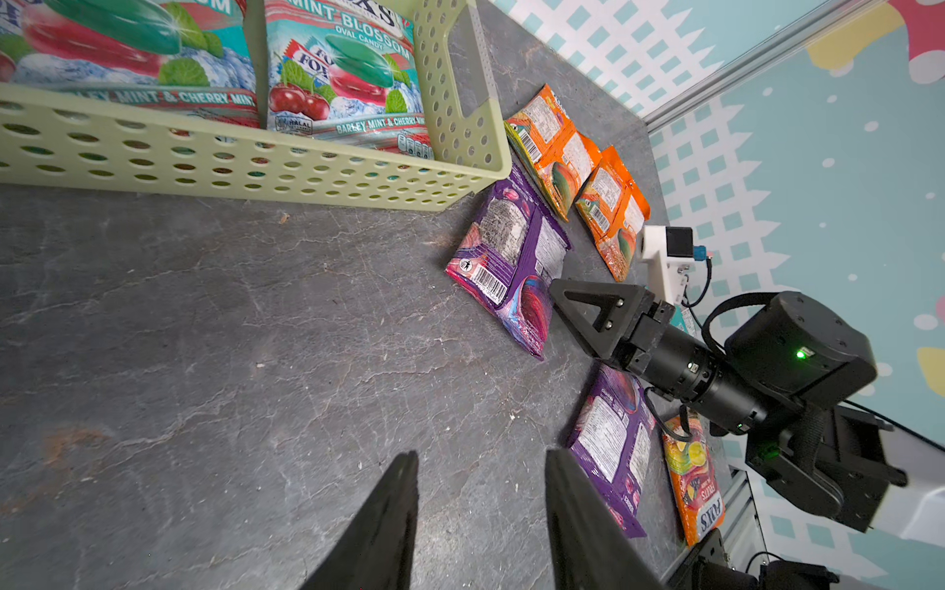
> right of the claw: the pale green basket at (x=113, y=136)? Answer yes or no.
no
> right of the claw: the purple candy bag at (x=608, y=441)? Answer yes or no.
yes
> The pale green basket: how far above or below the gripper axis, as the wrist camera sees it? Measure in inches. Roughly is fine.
3 inches up
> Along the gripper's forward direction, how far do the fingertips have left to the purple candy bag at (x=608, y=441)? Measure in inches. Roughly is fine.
7 inches
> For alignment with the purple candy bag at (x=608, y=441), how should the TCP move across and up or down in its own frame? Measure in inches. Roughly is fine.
6 inches right, then 8 inches down
